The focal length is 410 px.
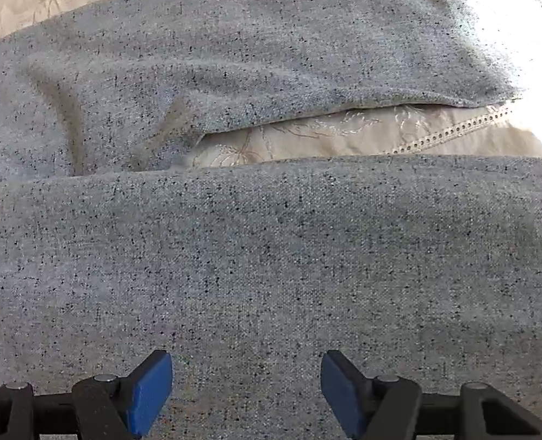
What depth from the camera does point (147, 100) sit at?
25.4cm

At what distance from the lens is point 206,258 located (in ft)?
0.678

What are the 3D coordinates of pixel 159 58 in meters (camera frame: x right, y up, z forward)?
(-0.081, 0.121, 0.275)

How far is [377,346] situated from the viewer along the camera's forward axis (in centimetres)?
18.1

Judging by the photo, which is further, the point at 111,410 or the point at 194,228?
the point at 194,228

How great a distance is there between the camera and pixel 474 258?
0.187m

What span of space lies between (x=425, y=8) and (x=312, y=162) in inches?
7.17

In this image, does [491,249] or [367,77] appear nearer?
[491,249]

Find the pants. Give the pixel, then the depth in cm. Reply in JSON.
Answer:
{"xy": [222, 258], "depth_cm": 20.5}

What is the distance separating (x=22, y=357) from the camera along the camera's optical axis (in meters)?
0.202

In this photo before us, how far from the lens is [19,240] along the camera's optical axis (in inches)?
8.69

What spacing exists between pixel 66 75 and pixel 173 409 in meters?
0.259

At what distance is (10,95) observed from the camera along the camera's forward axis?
296 mm

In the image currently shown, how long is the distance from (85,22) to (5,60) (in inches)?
3.79

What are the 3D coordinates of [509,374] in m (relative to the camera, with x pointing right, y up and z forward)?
(0.121, -0.073, 0.165)

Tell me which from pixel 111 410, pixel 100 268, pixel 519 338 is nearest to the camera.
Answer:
pixel 111 410

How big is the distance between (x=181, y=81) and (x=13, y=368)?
8.48 inches

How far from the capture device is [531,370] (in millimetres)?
164
